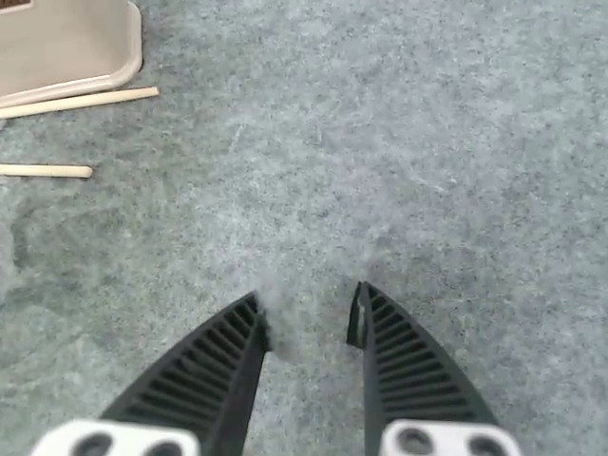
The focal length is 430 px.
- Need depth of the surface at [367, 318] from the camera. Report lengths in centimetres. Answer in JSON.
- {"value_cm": 12.1}
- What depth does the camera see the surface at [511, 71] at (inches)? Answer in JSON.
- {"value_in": 9.1}
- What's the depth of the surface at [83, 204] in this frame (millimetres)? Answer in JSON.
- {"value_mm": 217}
